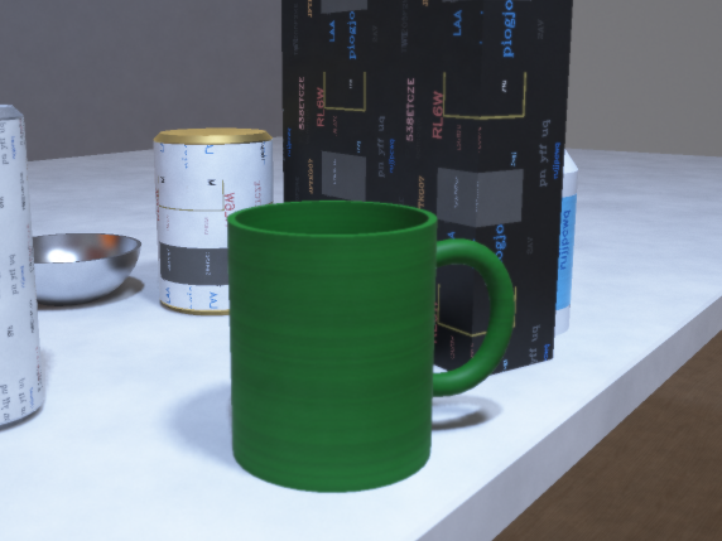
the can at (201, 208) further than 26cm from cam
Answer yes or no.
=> Yes
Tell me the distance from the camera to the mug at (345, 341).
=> 29.8cm
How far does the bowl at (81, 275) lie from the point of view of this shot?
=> 51.9cm
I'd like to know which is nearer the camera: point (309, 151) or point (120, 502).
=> Point (120, 502)
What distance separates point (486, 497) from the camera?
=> 32.7cm
